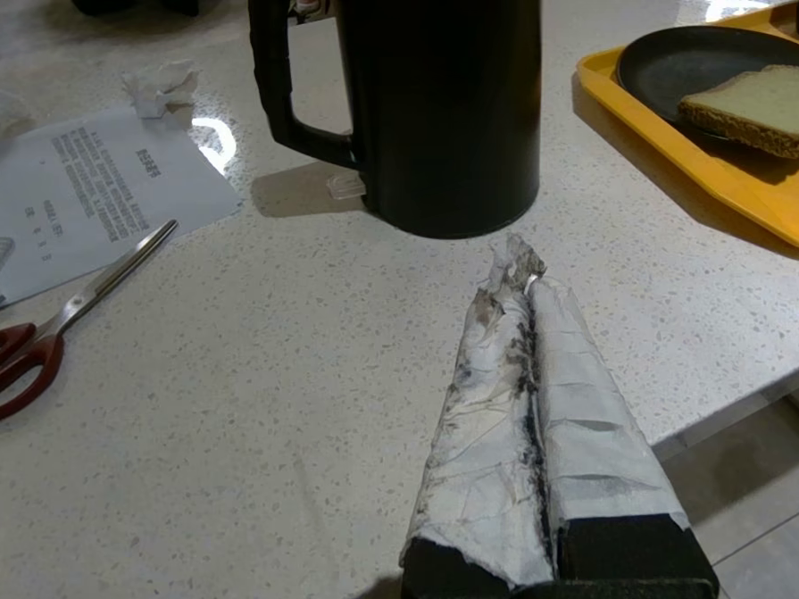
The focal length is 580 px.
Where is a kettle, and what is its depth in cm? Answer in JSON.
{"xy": [441, 117], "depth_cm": 35.5}
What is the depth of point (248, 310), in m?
0.389
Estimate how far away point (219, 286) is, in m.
0.402
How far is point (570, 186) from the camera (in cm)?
46.1
